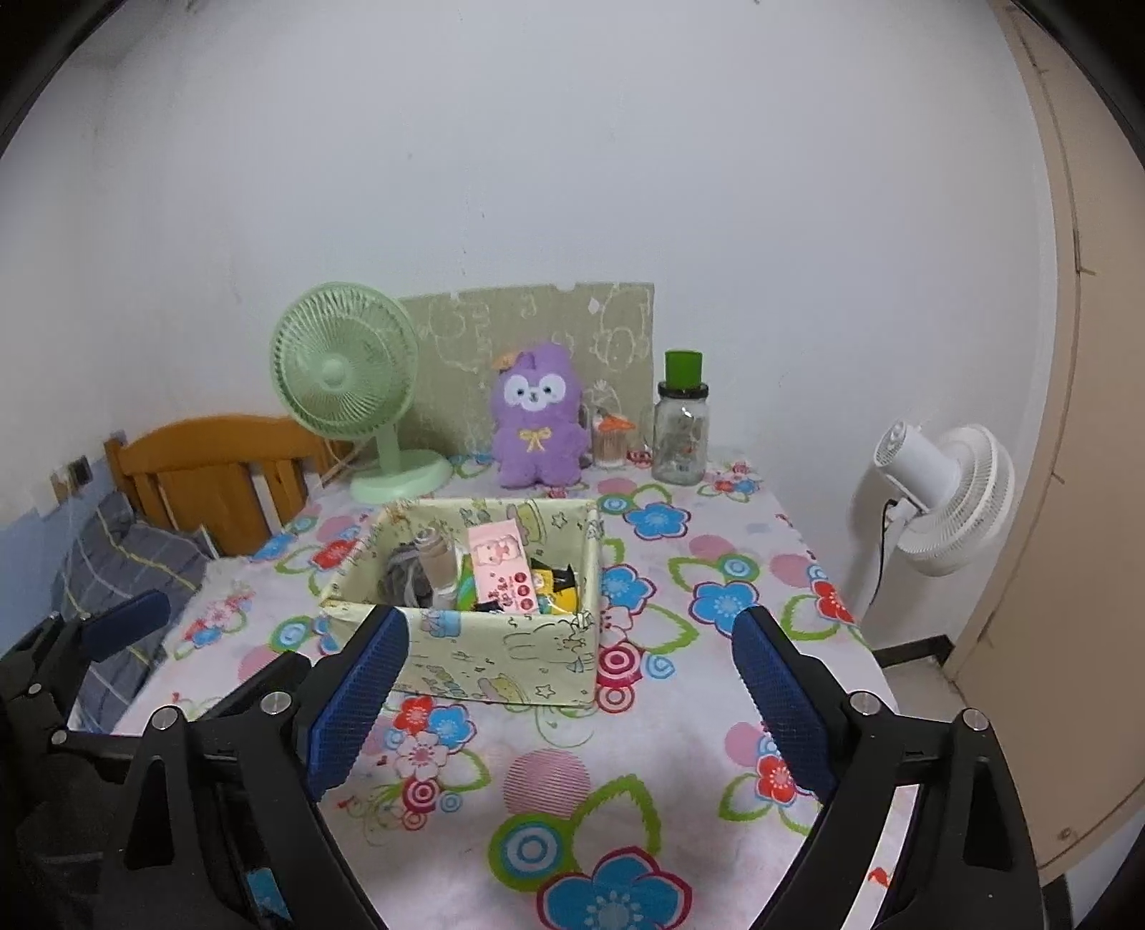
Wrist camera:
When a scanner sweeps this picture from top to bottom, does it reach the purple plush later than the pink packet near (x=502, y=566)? No
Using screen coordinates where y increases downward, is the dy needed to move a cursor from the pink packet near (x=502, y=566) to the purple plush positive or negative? Negative
